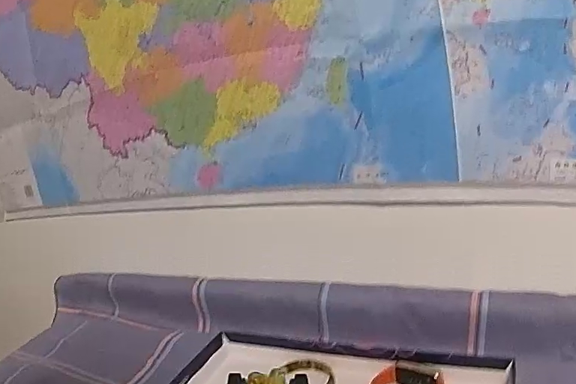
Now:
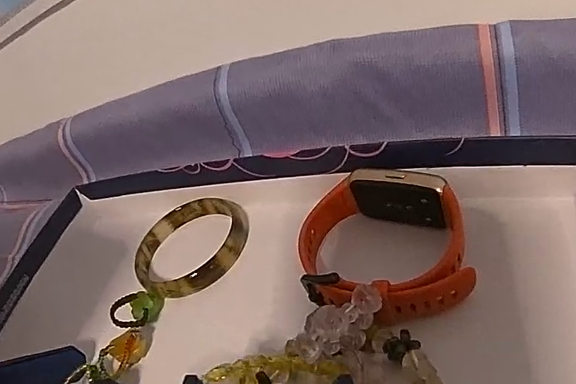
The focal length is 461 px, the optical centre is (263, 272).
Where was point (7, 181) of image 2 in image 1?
[129, 302]
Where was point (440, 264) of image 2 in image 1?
out of view
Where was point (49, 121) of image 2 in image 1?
[186, 274]
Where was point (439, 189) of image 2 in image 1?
[436, 375]
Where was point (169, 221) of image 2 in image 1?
[287, 368]
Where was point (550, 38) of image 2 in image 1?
[509, 303]
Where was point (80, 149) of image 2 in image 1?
[208, 303]
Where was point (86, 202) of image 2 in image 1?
[226, 343]
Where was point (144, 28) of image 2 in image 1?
[283, 244]
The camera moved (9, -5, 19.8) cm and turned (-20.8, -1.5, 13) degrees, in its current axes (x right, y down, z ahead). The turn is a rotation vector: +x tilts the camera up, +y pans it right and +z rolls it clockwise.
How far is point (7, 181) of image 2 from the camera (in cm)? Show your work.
Match in image 1: (129, 302)
Lens distortion: too large to triangulate
Depth ~ 44.9 cm
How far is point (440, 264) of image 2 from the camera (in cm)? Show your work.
Match in image 1: out of view, so can't triangulate
Depth ~ 15.3 cm
